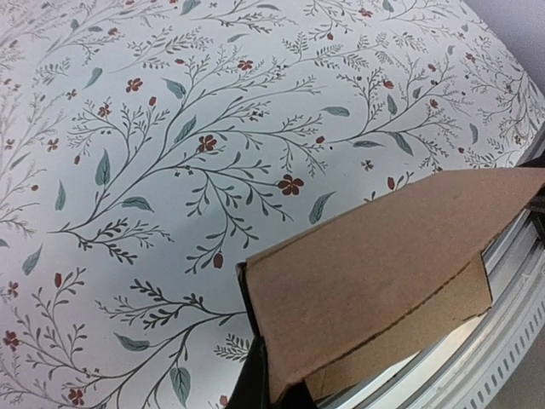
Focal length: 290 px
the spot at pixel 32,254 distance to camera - 18.3 cm
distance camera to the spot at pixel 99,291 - 18.4 cm
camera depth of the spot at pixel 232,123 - 23.1 cm
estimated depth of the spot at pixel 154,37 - 24.9 cm
